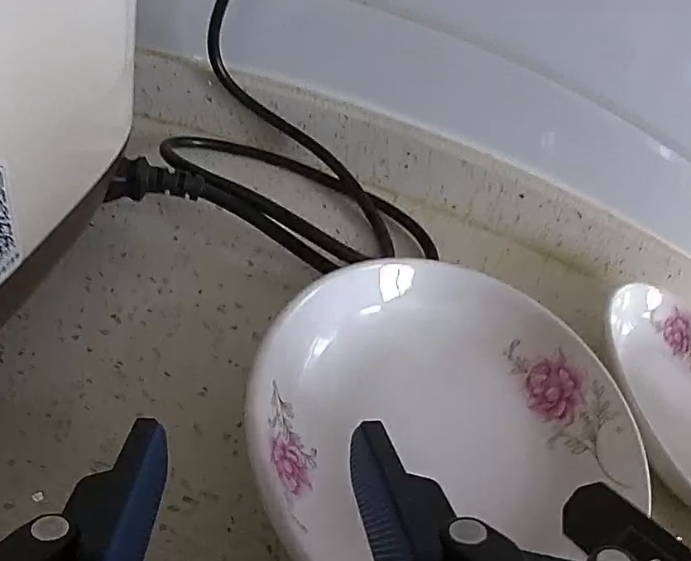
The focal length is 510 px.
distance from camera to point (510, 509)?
159 mm
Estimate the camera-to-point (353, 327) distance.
176 mm
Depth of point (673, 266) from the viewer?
286 mm
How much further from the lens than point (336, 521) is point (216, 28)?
105 mm
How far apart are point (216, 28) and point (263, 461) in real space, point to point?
220 mm
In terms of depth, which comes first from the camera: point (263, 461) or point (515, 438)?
point (263, 461)
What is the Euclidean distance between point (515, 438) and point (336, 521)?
81 mm
